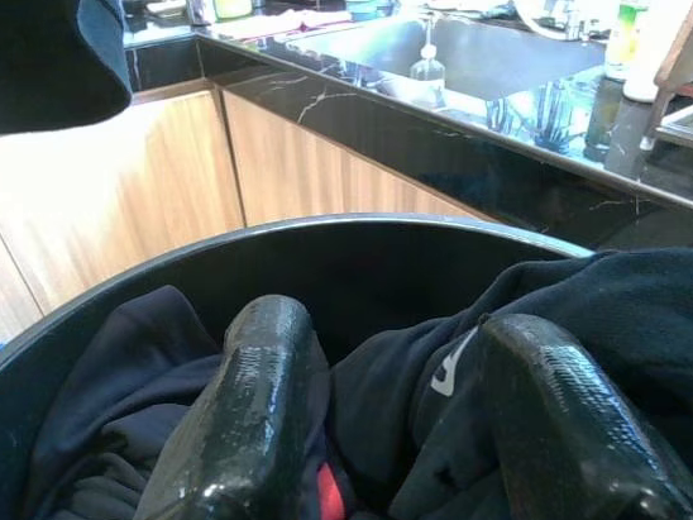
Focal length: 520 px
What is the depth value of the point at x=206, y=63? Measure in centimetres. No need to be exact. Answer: The point at x=206, y=63 sits about 114 cm away.
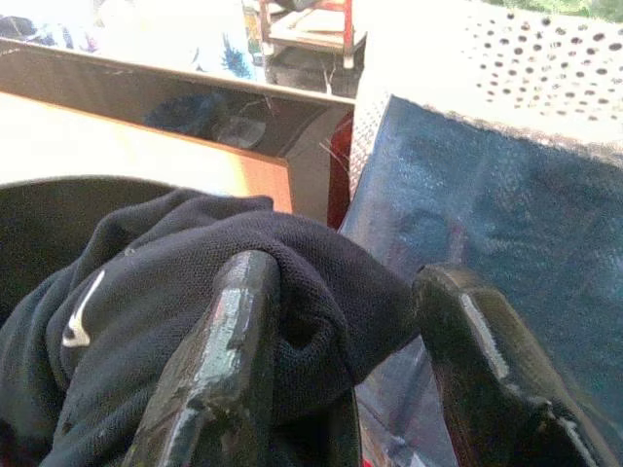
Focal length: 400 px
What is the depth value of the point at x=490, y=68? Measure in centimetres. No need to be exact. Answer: The point at x=490, y=68 sits about 21 cm away.
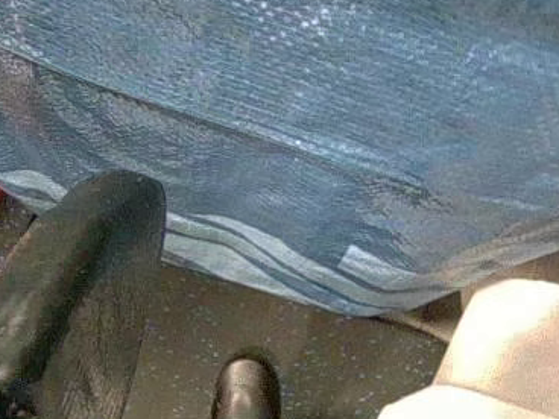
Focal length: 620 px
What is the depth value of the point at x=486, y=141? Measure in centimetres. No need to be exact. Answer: The point at x=486, y=141 sits about 16 cm away.
